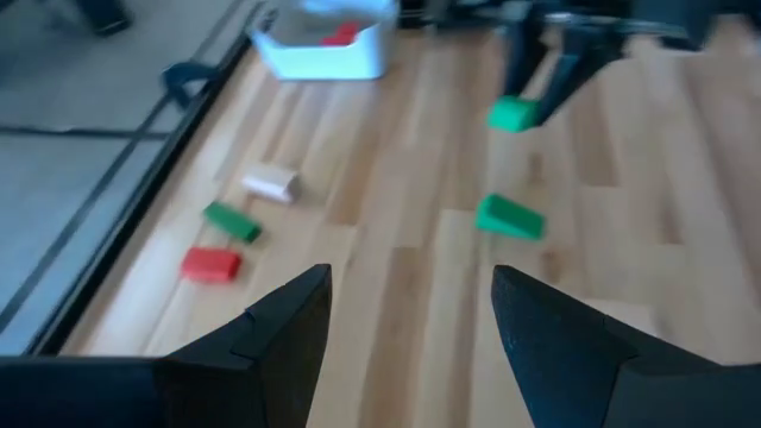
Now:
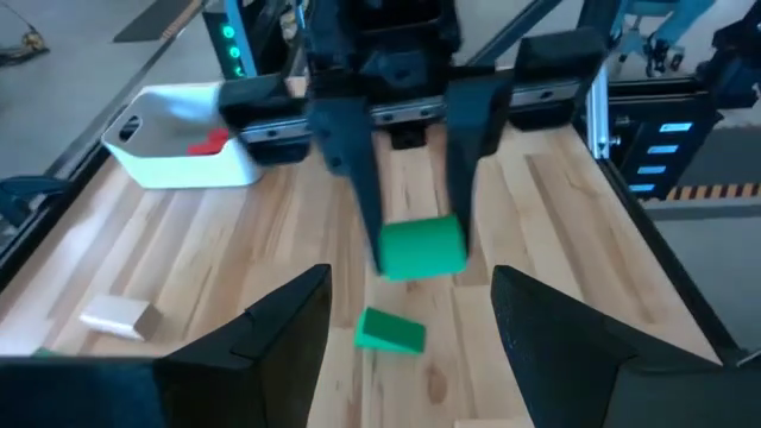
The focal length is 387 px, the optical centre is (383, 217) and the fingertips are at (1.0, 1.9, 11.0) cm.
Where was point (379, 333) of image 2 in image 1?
[501, 217]
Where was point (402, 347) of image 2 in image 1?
[522, 233]
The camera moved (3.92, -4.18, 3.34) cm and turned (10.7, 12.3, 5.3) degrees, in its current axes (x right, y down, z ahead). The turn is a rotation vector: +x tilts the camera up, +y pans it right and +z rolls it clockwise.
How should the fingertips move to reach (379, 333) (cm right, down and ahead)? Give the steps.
Same point in image 1: (501, 217)
Lens distortion: small
Without the rotation = (501, 217) rotated by (-10.7, -12.3, -5.3) degrees = (418, 282)
Shift in y = 282 - 333 = -51 px
Pixels from centre = 282 - 217 = 65 px
Depth = (focal length × move down - pixels from centre × move ahead) / shift = (387 × (-4.18) - 65 × 3.34) / (-51) = (-1617.66 - 217.1) / (-51) = -1834.76 / (-51) = 36.0 cm
Right of the camera = (x - centre x) × depth / focal length = (379 - 383) × 36.0 / 387 = -0.4 cm
Down from the camera = (y - centre y) × depth / focal length = (333 - 217) × 36.0 / 387 = 10.8 cm
From the fingertips = (right, down, depth) - fingertips = (-0.4, 10.8, 36.0) - (1.0, 1.9, 11.0) = (-1.4, 8.9, 25.0) cm
Between the fingers? no
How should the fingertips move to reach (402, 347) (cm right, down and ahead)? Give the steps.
Same point in image 1: (522, 233)
Lens distortion: small
Without the rotation = (522, 233) rotated by (-10.7, -12.3, -5.3) degrees = (440, 295)
Shift in y = 295 - 347 = -52 px
Pixels from centre = 295 - 217 = 78 px
Depth = (focal length × move down - pixels from centre × move ahead) / shift = (387 × (-4.18) - 78 × 3.34) / (-52) = (-1617.66 - 260.52) / (-52) = -1878.18 / (-52) = 36.1 cm
Right of the camera = (x - centre x) × depth / focal length = (402 - 383) × 36.1 / 387 = 1.8 cm
Down from the camera = (y - centre y) × depth / focal length = (347 - 217) × 36.1 / 387 = 12.1 cm
From the fingertips = (right, down, depth) - fingertips = (1.8, 12.1, 36.1) - (1.0, 1.9, 11.0) = (0.8, 10.2, 25.1) cm
Between the fingers? no
